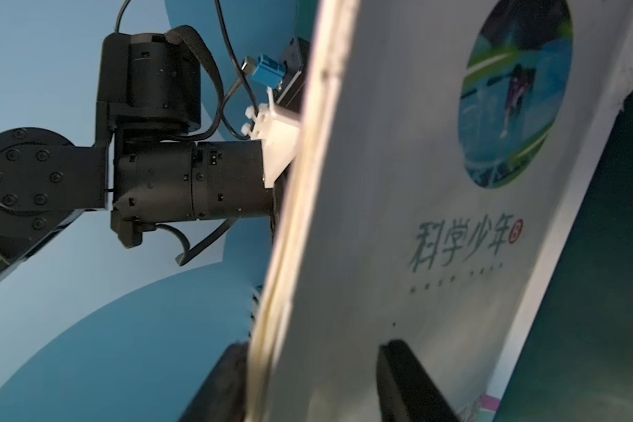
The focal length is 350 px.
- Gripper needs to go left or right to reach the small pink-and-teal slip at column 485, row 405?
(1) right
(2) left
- 1
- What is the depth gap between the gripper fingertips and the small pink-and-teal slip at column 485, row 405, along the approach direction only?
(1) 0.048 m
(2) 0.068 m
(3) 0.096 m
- 2
